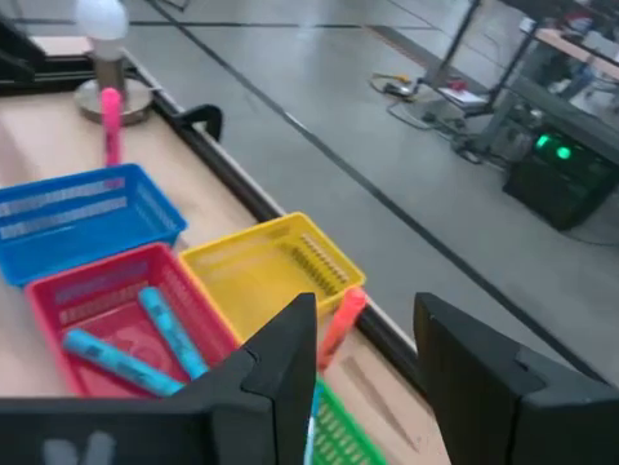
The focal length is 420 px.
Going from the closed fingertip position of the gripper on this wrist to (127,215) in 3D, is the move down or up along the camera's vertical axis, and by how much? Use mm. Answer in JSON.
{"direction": "up", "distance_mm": 38}

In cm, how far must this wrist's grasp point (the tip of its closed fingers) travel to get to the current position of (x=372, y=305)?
37.3

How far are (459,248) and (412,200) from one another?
0.373 m

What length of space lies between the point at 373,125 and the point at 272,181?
106.2cm

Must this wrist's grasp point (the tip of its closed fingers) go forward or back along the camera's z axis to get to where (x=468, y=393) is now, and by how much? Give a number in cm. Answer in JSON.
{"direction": "back", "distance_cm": 3.5}

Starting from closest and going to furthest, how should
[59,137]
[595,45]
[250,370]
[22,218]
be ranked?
[250,370] < [22,218] < [59,137] < [595,45]

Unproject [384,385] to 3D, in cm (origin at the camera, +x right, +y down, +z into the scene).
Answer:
(7.5, 15.1, 40.9)

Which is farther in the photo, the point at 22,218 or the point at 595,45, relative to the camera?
the point at 595,45

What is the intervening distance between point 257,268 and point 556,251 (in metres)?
2.333

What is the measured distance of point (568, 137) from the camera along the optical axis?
2.322m

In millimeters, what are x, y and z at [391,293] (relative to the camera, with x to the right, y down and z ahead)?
(339, 252, 1709)

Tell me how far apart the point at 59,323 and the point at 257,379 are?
0.359 meters

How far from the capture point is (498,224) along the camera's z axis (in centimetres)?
232.3

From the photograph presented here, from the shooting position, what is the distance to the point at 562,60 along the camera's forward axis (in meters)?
2.516

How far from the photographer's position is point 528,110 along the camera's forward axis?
276.3cm

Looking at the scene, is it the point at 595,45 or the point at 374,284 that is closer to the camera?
the point at 374,284

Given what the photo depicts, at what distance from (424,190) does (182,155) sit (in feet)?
6.492

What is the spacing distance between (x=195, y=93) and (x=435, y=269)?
166.7 centimetres

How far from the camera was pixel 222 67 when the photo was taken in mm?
2798

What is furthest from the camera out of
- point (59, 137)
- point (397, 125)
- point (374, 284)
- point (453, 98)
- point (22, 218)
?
point (453, 98)

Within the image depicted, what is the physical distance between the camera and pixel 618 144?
7.480ft

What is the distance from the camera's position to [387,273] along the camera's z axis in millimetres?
1792

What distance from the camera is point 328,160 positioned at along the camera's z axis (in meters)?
2.317

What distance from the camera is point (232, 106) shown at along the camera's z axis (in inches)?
96.98

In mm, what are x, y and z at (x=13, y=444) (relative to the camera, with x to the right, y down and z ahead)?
(-26, 19, 37)

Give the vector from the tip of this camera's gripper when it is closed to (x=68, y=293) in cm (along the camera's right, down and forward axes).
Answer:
(-21.3, 3.1, 24.1)
